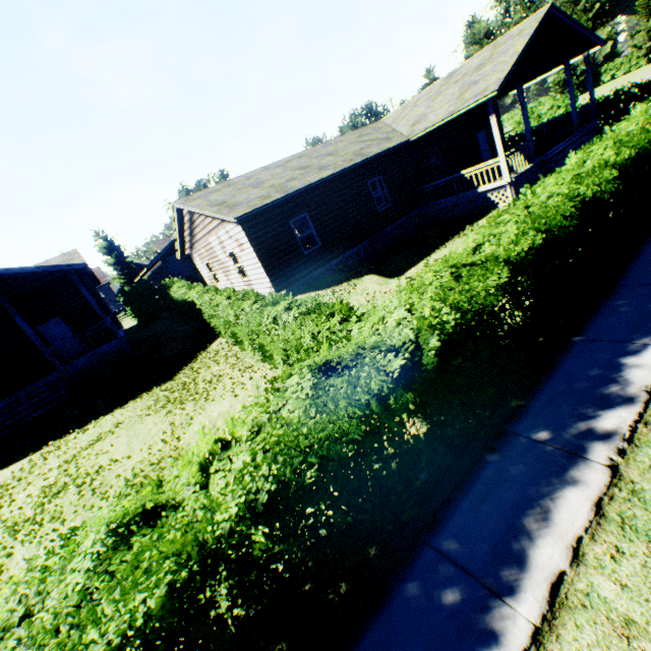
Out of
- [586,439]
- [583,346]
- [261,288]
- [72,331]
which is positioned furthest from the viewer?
[72,331]

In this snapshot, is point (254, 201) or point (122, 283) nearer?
point (254, 201)

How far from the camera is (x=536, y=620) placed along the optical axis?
262cm

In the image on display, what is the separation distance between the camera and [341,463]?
316cm

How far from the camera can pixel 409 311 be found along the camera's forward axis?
439cm

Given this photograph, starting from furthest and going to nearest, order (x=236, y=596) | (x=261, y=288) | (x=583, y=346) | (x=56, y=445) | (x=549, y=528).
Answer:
1. (x=261, y=288)
2. (x=56, y=445)
3. (x=583, y=346)
4. (x=549, y=528)
5. (x=236, y=596)

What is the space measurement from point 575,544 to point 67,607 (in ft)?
13.8

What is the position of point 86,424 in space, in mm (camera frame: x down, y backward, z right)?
(3254, -10680, -7826)

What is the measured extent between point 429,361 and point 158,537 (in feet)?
9.96

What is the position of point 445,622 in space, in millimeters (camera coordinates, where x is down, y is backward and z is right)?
(2601, -2855, 1048)

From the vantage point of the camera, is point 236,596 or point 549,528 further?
point 549,528

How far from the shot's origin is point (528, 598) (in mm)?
2752

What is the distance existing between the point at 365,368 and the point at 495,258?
8.78 ft

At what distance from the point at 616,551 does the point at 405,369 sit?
92.8 inches

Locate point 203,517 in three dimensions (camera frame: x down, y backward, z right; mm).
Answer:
(1550, -2631, -982)

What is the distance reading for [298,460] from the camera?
9.88ft

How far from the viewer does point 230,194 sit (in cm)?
1466

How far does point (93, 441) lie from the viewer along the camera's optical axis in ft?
29.7

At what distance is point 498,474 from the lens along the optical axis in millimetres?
3811

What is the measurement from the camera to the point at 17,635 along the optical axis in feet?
7.35

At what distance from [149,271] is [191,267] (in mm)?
8384

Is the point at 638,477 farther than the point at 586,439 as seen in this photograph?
No

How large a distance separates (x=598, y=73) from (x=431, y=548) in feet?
298
